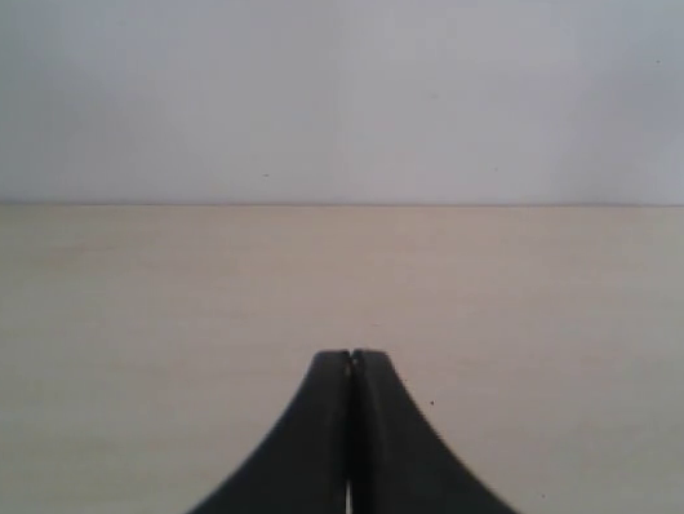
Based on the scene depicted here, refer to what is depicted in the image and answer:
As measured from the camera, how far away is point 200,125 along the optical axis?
632mm

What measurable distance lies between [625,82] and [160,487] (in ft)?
1.902

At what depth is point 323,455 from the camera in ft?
0.267

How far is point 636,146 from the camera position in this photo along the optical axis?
692 millimetres

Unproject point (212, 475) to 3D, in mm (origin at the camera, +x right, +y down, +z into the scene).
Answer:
(-71, 120, 359)

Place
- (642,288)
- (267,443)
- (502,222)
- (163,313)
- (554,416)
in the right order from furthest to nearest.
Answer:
1. (502,222)
2. (642,288)
3. (163,313)
4. (554,416)
5. (267,443)

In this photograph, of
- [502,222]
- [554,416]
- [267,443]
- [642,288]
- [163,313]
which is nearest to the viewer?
[267,443]

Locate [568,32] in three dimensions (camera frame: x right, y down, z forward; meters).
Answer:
(0.224, -0.221, 0.619)

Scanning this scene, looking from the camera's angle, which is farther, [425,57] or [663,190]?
[663,190]

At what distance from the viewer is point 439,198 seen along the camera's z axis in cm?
69.9

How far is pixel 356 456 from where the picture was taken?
99 mm

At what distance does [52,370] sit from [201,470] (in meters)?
0.144

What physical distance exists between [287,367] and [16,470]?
0.552ft

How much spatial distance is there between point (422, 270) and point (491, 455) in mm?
218

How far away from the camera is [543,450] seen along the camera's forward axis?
1.261 ft

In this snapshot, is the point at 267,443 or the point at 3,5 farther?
the point at 3,5

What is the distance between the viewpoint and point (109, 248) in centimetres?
58.8

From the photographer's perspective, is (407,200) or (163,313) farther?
(407,200)

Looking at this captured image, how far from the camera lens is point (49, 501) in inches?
13.44

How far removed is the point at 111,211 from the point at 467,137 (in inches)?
14.90

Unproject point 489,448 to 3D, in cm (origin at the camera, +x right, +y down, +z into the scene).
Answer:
(8.8, 11.3, 38.3)

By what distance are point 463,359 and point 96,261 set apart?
329 millimetres

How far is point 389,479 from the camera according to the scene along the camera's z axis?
0.076m
